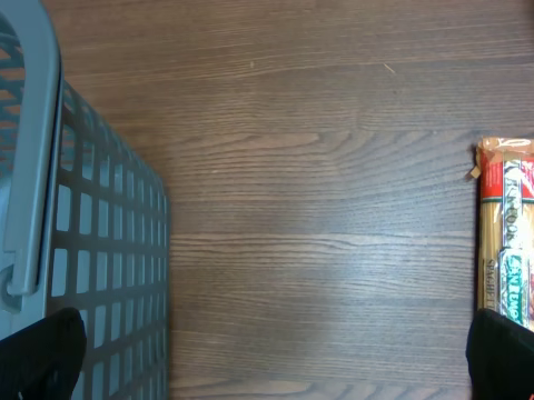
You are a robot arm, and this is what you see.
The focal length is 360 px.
Lining up with the grey plastic lattice basket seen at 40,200 — what's the left/right and up/down move for the gripper?
Answer:
10.1 cm left; 0.3 cm up
gripper has to go left to reach the long pasta packet seen at 525,279?
Answer:
no
How much more must the gripper move forward for its fingers to be level with the grey plastic lattice basket?
Answer:
about 7.2 cm
How far ahead along the tool axis is the long pasta packet seen at 525,279 from the TCP?
Answer:
about 21.5 cm
